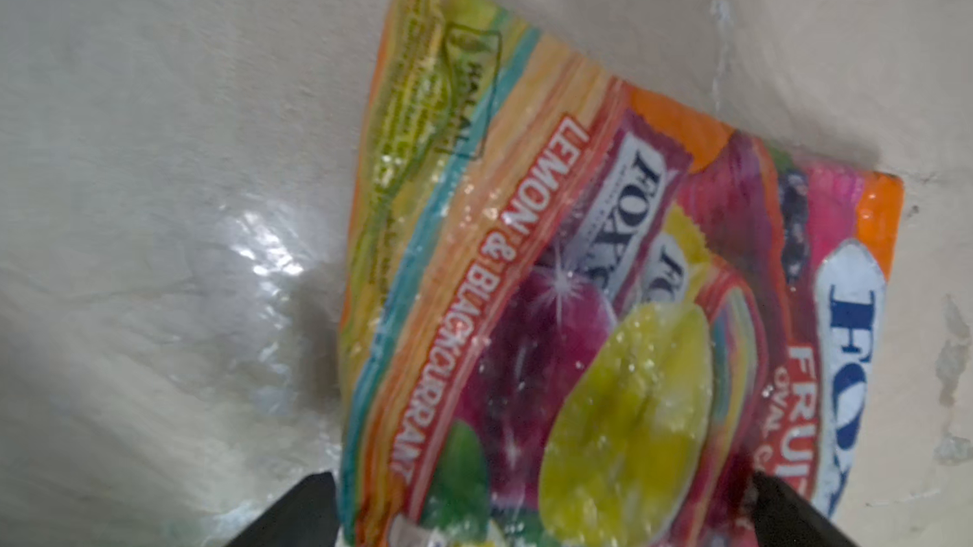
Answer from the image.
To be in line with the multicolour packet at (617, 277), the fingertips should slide 14 mm to the right.
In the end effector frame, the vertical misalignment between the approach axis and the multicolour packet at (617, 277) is 50 mm up.
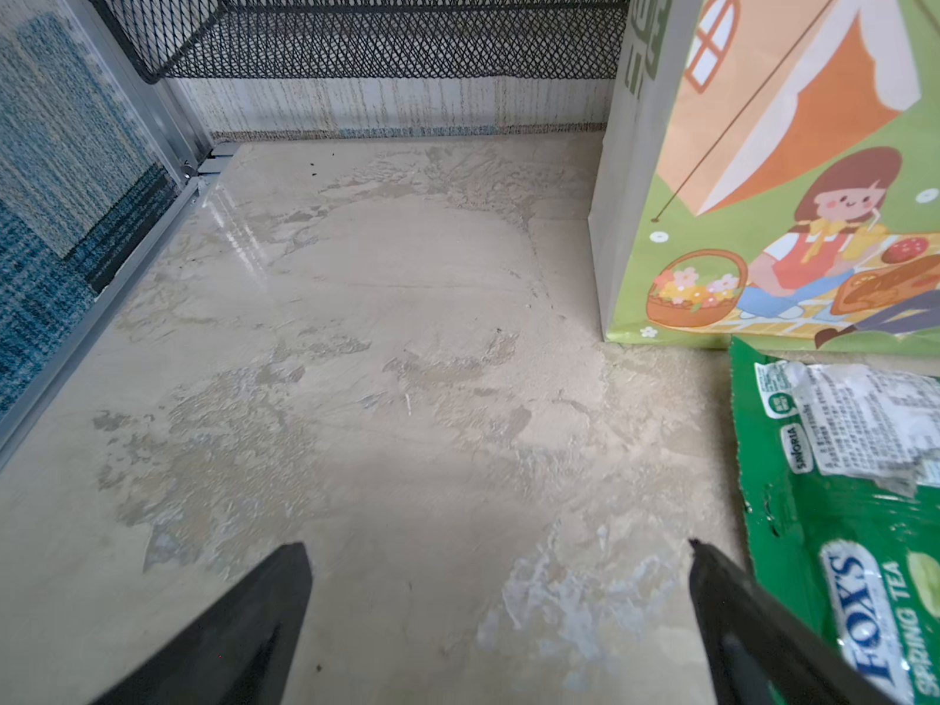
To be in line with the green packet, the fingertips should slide 154 mm to the right.
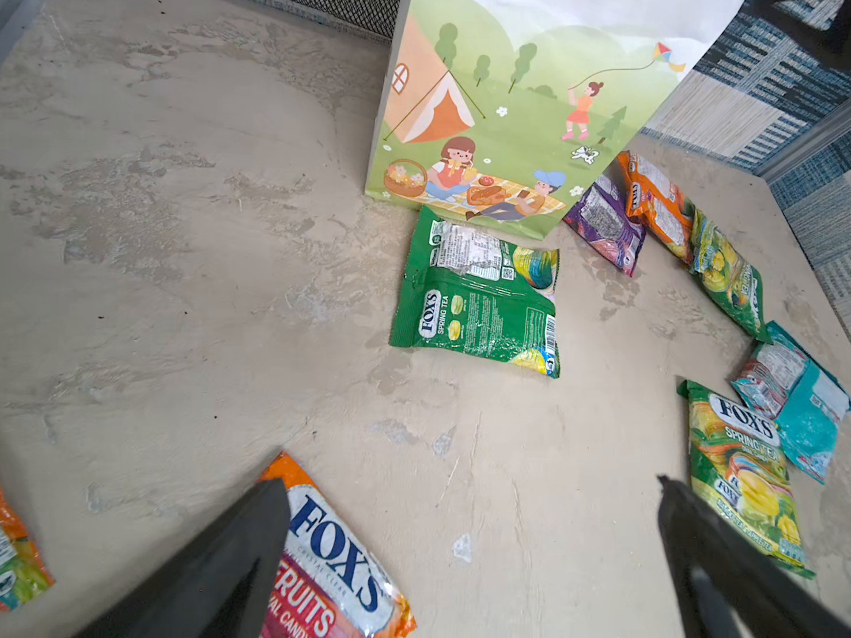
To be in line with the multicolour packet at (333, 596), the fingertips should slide 77 mm to the left.
